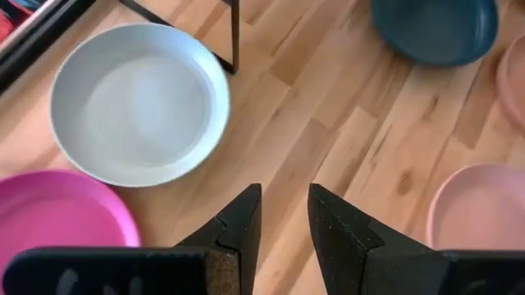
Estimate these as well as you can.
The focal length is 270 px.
Do you know how wide the light grey plate is? Tell me briefly.
roughly 19.6 cm
